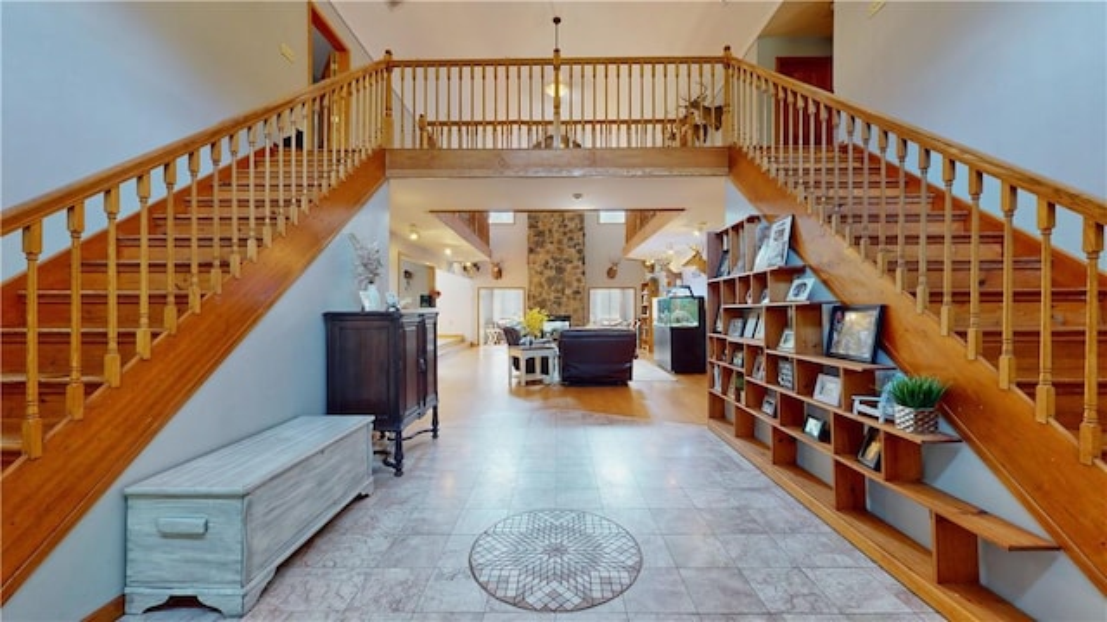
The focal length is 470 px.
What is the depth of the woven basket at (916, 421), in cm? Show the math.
Endpoints: (893, 418), (938, 422)
Real size ≈ 18.2 cm
Apparent size = √((938 - 893)² + (422 - 418)²) = 45 px
Depth = focal length × real size / apparent size = 470 × 18.2 / 45 = 190.1 cm
